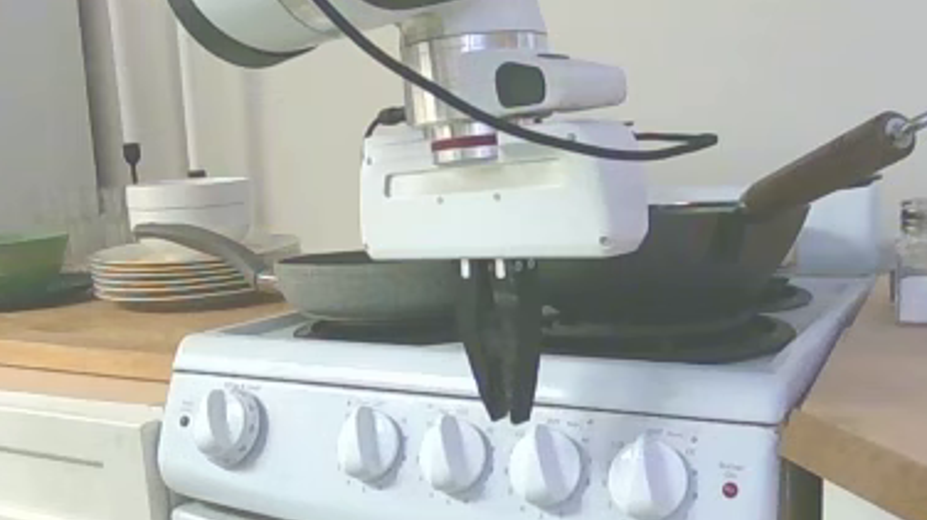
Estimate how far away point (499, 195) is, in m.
0.552
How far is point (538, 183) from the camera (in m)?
0.532
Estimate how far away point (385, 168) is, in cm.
61.3
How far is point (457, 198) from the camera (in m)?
0.574
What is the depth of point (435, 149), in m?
0.566
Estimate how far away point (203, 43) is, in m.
0.552
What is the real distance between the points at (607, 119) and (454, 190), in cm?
10.5
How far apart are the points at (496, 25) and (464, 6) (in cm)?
2.1
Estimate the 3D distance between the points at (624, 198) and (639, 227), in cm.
1.9
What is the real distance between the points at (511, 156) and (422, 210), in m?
0.077
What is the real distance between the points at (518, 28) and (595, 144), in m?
0.086
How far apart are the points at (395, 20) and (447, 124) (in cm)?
7.5
